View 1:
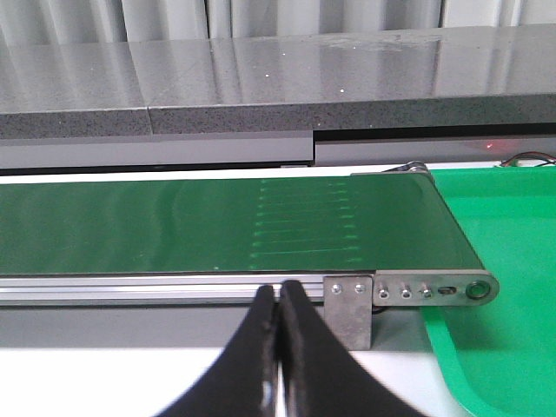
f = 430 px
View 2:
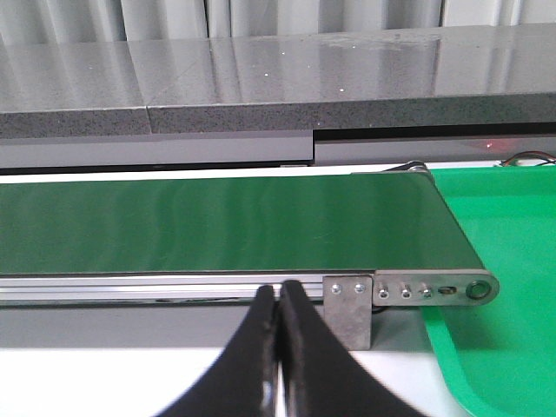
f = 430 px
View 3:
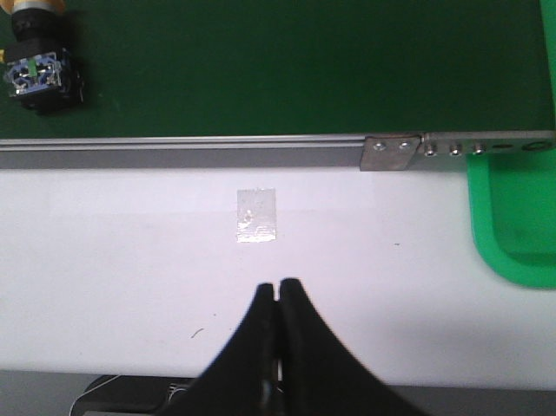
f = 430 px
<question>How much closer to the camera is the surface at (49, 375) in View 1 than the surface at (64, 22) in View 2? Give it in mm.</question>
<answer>843 millimetres</answer>
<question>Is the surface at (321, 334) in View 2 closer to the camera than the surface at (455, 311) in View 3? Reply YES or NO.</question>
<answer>YES</answer>
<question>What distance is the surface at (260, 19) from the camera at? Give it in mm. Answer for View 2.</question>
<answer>1156 millimetres</answer>
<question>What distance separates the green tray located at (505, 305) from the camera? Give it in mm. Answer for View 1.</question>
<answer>351 millimetres</answer>
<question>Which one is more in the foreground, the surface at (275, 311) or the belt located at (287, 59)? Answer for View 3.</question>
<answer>The surface at (275, 311)</answer>
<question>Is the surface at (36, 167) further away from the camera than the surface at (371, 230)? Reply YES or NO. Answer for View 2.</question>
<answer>YES</answer>
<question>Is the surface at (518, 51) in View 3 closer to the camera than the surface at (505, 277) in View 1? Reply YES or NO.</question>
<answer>YES</answer>
